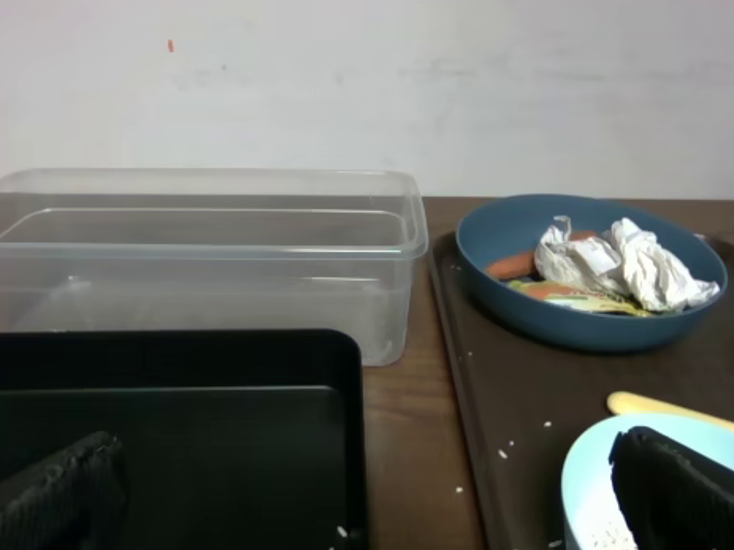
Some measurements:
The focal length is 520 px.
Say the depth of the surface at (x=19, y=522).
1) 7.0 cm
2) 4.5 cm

1) 7.0 cm

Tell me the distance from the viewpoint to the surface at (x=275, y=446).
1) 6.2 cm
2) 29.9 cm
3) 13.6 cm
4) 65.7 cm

2) 29.9 cm

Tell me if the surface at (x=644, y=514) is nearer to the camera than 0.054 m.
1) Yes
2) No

2) No

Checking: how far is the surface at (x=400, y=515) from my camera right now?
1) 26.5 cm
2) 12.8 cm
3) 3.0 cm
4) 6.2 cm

1) 26.5 cm

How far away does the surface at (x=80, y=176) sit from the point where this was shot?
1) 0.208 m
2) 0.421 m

2) 0.421 m

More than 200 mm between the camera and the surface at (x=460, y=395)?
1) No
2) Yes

2) Yes

